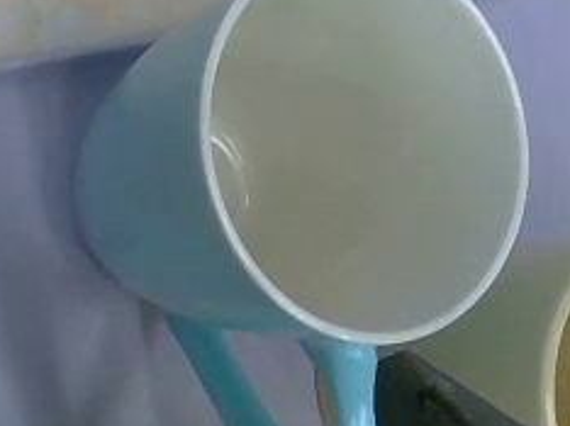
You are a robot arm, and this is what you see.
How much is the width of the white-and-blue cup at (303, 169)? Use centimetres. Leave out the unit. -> 10.6
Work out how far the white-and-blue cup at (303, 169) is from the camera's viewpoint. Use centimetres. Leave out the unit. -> 26.3
